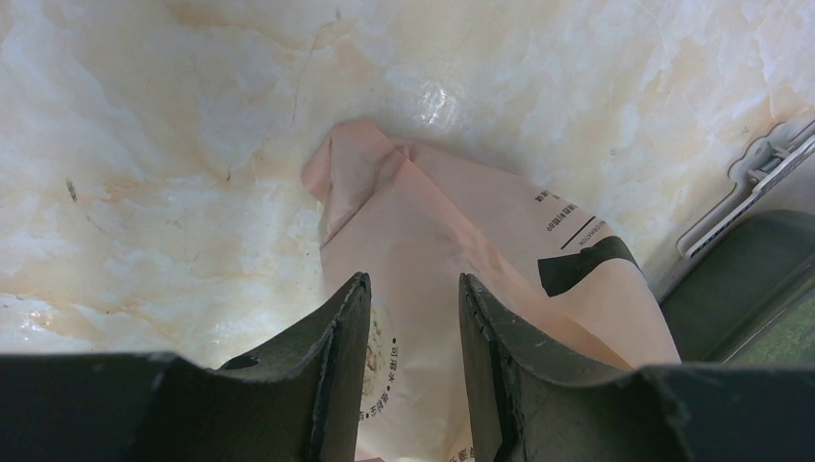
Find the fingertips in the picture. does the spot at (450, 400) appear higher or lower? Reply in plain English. The spot at (450, 400) is lower in the picture.
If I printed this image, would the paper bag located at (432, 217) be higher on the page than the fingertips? Yes.
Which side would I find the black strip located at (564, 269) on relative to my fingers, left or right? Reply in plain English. right
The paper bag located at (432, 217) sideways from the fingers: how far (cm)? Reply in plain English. Just about 0.7 centimetres right.
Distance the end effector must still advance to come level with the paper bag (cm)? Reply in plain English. 3.1 centimetres more.
